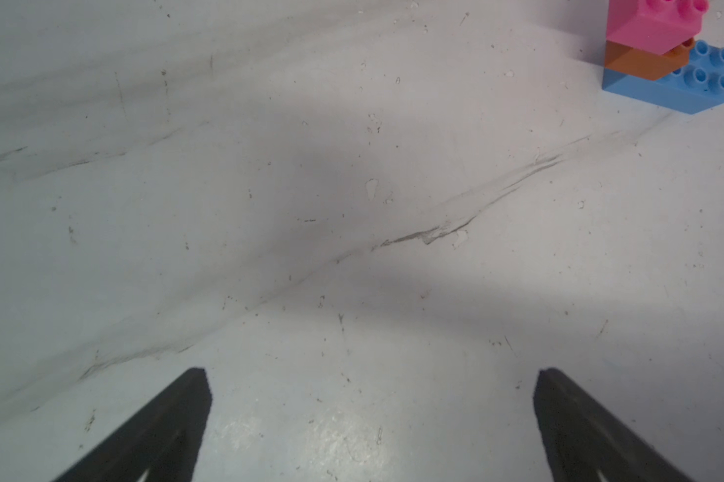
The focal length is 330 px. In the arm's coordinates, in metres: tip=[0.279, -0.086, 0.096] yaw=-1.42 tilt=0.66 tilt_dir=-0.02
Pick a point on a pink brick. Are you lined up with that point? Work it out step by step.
Pink brick: pixel (653, 0)
Where the gripper would land if lowered vertically: (358, 332)
Error right in the picture ≈ 0.124 m
Error up in the picture ≈ 0.139 m
Picture right, in the arm's axes = (cos(yaw), sin(yaw)) = (cos(-1.42), sin(-1.42)) = (0.150, -0.989)
Picture up, in the arm's axes = (-sin(yaw), cos(yaw)) = (0.989, 0.150)
Move = error right * picture right + error up * picture up = 0.124 * (0.150, -0.989) + 0.139 * (0.989, 0.150) = (0.156, -0.102) m
New position = tip + move = (0.279, -0.086) + (0.156, -0.102) = (0.435, -0.188) m
Length of the move = sqrt(0.156^2 + (-0.102)^2) = 0.186 m
Lined up (within 0.02 m)? 0.186 >= 0.02, so no
